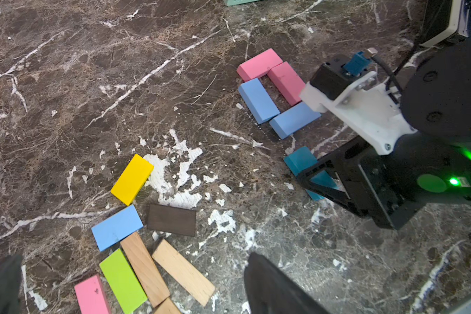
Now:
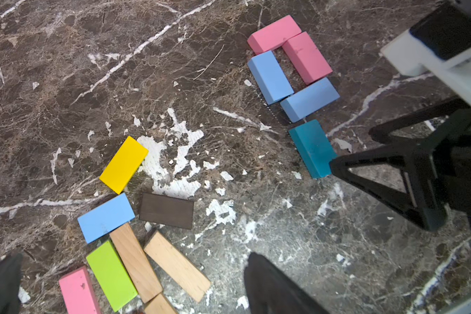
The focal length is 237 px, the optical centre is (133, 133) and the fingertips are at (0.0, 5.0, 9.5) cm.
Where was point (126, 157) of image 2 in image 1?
[133, 173]
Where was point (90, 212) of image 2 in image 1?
[102, 222]
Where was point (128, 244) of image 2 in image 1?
[137, 252]
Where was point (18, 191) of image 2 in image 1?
[38, 206]
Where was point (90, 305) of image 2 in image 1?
[104, 310]
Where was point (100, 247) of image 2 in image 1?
[112, 255]
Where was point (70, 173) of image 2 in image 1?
[84, 188]
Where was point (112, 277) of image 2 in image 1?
[123, 283]
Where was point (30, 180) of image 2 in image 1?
[48, 195]
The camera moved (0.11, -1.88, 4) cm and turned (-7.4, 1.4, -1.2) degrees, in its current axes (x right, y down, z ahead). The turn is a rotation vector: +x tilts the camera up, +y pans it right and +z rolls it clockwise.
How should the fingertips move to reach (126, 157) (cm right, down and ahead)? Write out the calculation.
In image 1: (133, 173)
Lens distortion: small, but non-square pixels can throw off triangulation
Depth ≈ 28.1 cm
Right of the camera = (x - centre x) · depth / focal length = (126 - 133) · 28.1 / 237 = -0.8 cm
Down from the camera = (y - centre y) · depth / focal length = (157 - 133) · 28.1 / 237 = 2.8 cm
From the fingertips = (right, down, depth) - fingertips = (-0.8, 2.8, 28.1) - (0.0, 5.0, 9.5) = (-0.8, -2.2, 18.6) cm
Between the fingers? no
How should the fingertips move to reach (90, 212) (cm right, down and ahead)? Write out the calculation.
In image 1: (102, 222)
Lens distortion: small
Corrected for the turn = (102, 222) rotated by (7.4, -1.4, 1.2) degrees = (96, 188)
Disparity in y = 188 - 212 = -24 px
Pixels from centre = 188 - 133 = 55 px
Depth = (focal length · move down - pixels from centre · move ahead) / disparity = (237 · (-1.88) - 55 · 4) / (-24) = (-445.56 - 220) / (-24) = -665.56 / (-24) = 27.7 cm
Right of the camera ≈ -5.0 cm
Down from the camera ≈ 8.7 cm
From the fingertips = (right, down, depth) - fingertips = (-5.0, 8.7, 27.7) - (0.0, 5.0, 9.5) = (-5.0, 3.7, 18.2) cm
Between the fingers? no
